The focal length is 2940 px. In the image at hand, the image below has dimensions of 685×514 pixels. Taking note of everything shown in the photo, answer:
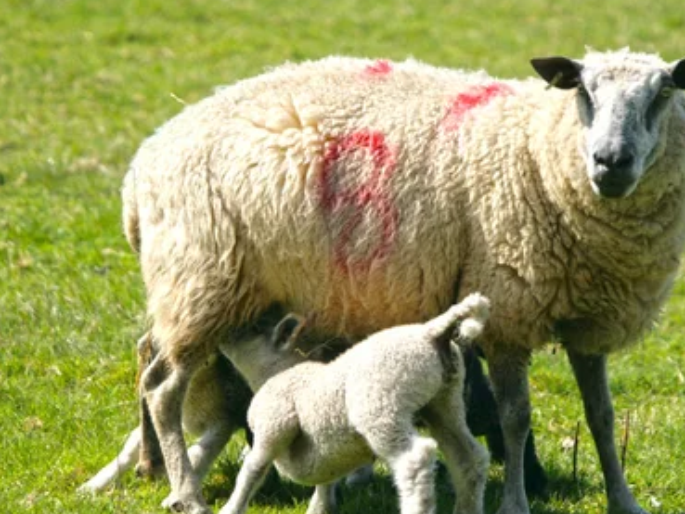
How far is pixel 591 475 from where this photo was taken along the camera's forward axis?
14.9m

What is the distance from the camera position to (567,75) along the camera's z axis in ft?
44.2

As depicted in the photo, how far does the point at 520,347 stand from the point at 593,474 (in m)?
1.69

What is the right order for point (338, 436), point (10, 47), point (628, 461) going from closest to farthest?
point (338, 436)
point (628, 461)
point (10, 47)

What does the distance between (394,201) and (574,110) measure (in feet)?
3.07

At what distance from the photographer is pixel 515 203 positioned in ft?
44.5

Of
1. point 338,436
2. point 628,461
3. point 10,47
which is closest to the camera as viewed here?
point 338,436

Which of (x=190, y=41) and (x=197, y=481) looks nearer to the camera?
(x=197, y=481)

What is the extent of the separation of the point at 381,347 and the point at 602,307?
163 cm

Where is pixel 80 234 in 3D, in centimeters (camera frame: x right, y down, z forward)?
(-183, -16, 2065)

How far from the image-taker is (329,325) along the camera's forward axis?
1387 centimetres

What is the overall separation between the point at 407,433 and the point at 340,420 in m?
0.40

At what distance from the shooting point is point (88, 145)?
80.6 ft

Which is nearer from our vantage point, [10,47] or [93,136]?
[93,136]

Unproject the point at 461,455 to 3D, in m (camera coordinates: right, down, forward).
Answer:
(0.51, 0.85, 12.54)

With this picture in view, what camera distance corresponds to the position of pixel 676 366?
1806 cm

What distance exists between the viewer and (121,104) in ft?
89.5

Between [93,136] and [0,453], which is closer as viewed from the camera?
[0,453]

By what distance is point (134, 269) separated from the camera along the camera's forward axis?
19473mm

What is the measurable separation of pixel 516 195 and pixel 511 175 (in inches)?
5.8

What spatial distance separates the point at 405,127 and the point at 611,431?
1.75 metres

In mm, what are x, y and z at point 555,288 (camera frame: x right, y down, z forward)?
(972, 144, 13382)

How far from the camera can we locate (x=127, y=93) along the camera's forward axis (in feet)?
91.3
